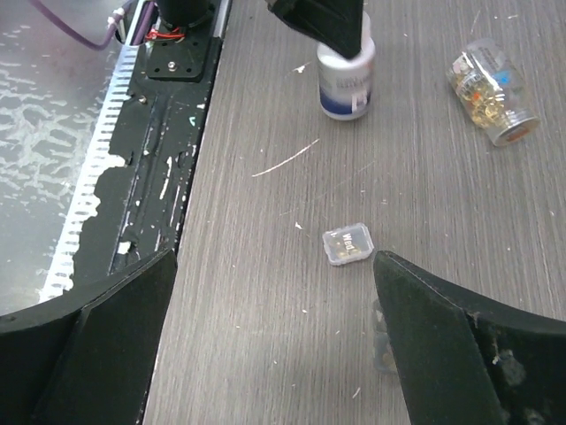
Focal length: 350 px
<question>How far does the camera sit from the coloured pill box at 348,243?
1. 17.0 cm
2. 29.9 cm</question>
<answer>2</answer>
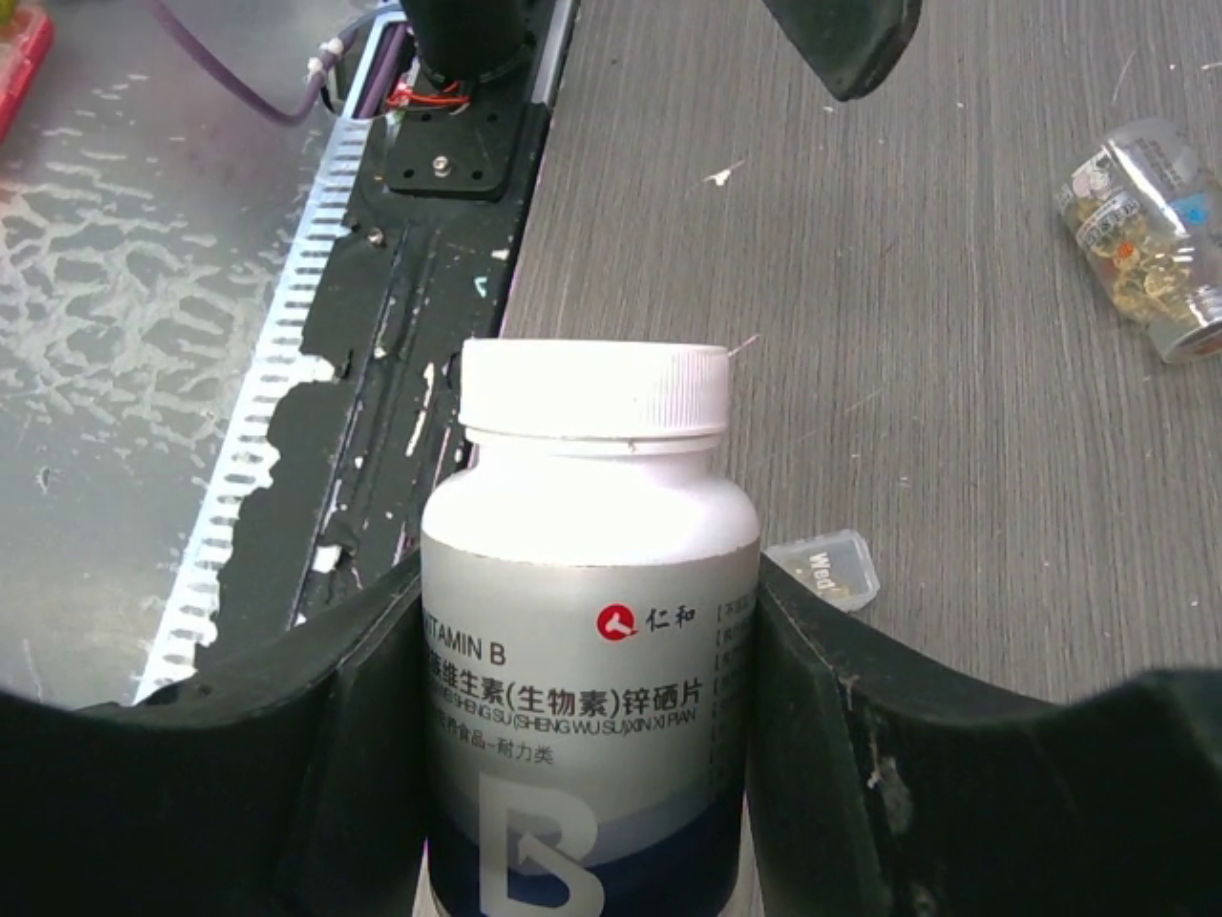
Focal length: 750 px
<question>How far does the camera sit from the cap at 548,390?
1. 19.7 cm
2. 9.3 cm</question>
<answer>2</answer>
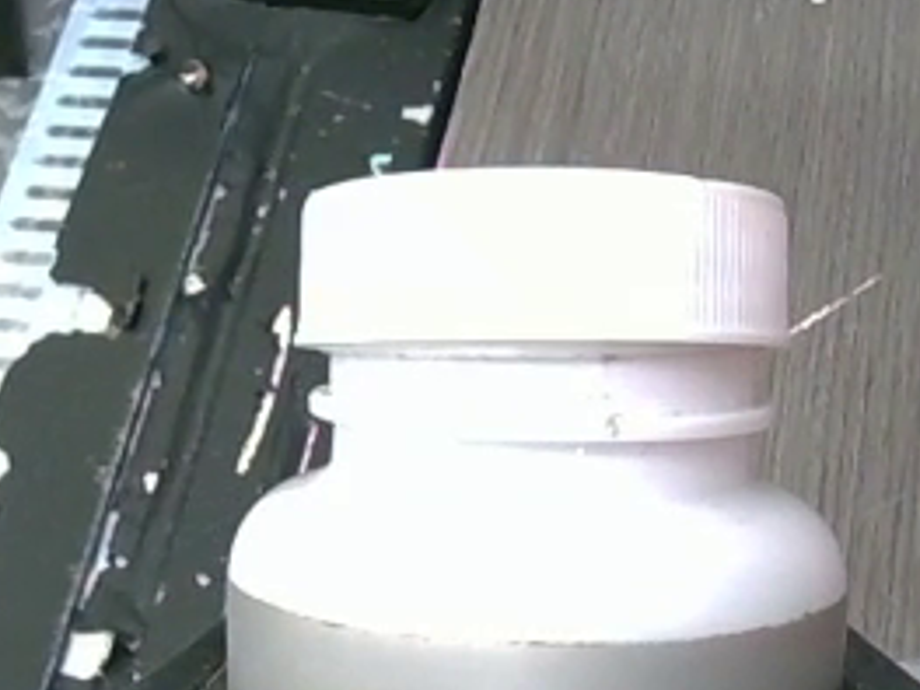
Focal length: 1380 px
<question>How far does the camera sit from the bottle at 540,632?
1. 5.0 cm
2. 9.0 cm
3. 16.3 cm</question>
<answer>2</answer>
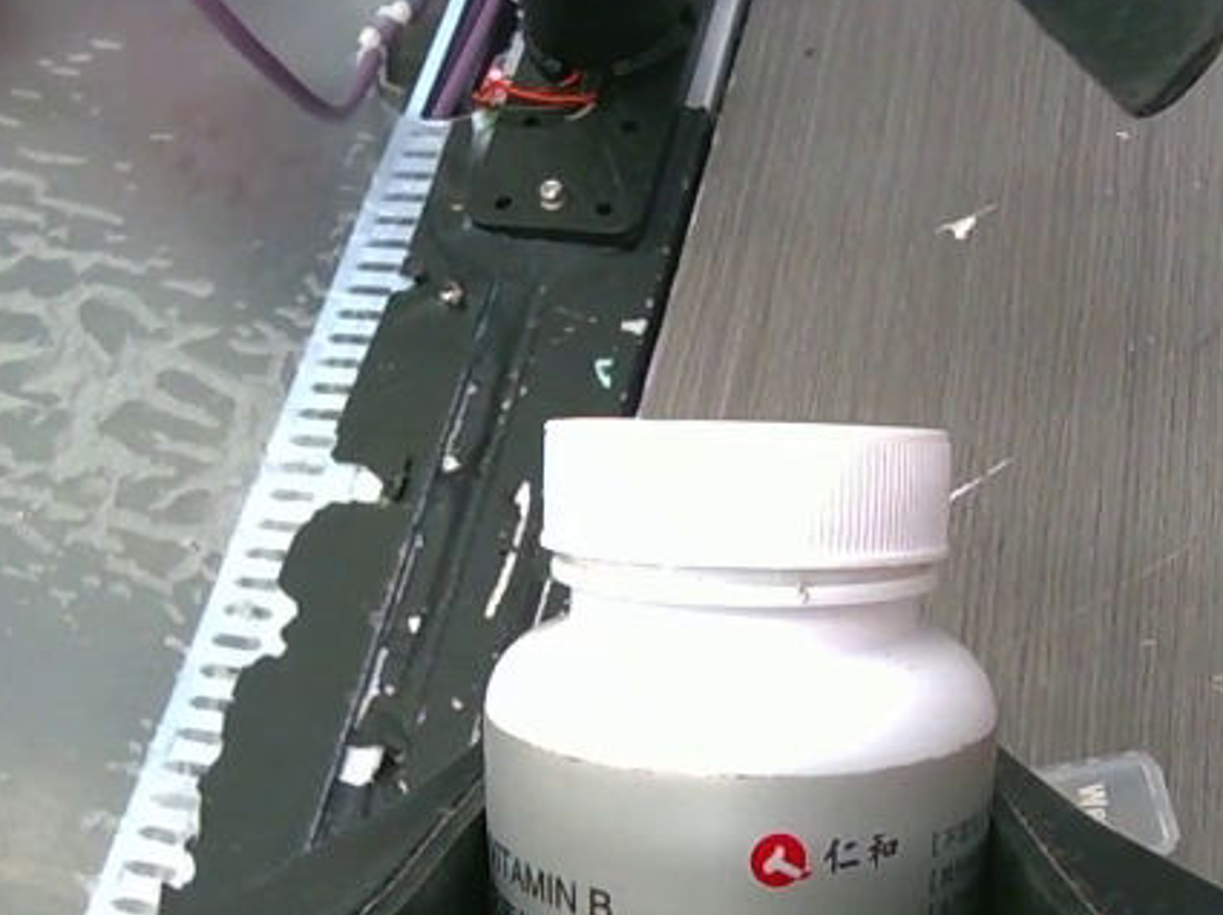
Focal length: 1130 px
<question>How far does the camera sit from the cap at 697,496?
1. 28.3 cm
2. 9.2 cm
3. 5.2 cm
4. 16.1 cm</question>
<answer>2</answer>
